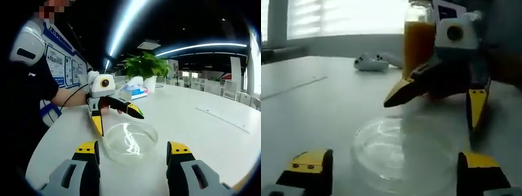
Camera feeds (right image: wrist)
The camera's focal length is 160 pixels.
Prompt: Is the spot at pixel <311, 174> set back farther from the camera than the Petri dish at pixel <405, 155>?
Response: No.

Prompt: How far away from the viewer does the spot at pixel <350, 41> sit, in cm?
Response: 142.6 centimeters.

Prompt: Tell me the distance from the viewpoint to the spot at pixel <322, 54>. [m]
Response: 1.593 meters.

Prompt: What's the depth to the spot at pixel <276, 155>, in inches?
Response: 5.8 inches.

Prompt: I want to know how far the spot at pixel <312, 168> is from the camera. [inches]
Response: 3.2 inches.

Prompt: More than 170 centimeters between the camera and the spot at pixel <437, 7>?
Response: No.

